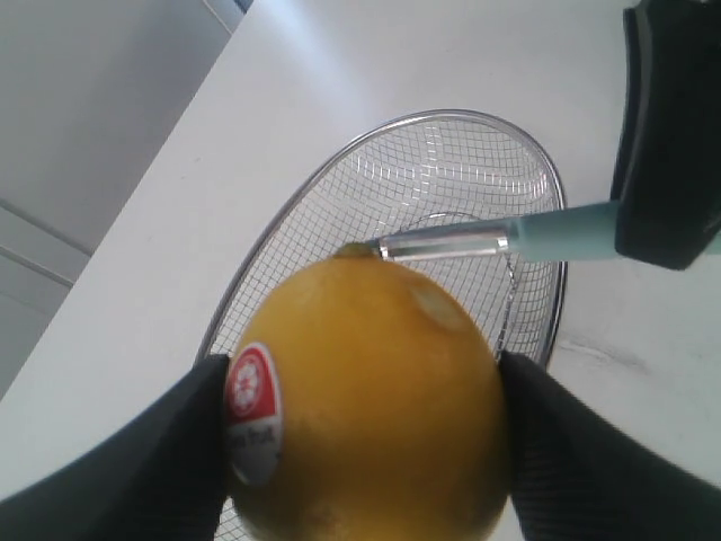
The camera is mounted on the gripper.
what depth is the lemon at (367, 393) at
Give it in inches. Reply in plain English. In camera coordinates, the lemon at (367, 393) has a depth of 3.5 inches.
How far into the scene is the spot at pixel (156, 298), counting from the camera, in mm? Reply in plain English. The camera sees the spot at pixel (156, 298) at a depth of 524 millimeters.
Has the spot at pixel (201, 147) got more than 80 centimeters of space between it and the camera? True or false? false
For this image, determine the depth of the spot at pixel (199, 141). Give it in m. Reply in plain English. From the lens, the spot at pixel (199, 141) is about 0.618 meters away.
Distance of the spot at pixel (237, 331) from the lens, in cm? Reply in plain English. In this image, the depth of the spot at pixel (237, 331) is roughly 38.1 centimeters.
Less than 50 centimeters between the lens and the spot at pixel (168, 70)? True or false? false
